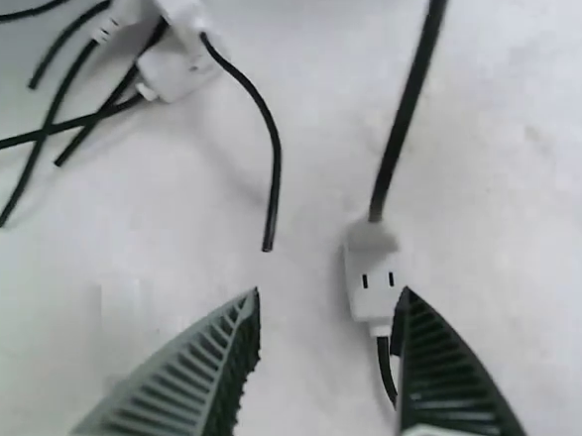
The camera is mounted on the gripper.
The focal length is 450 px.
| the table @ (524, 132) camera distance | 9.1 in |
| line length the point at (457, 9) to the white outlet socket @ (372, 277) | 6.4 in |
| the white outlet socket @ (372, 277) z distance from camera | 8.5 in |
| measured distance the table @ (524, 132) to the point at (117, 411) | 8.9 in |
| the point at (451, 6)/the point at (528, 223) farther from lens | the point at (451, 6) |
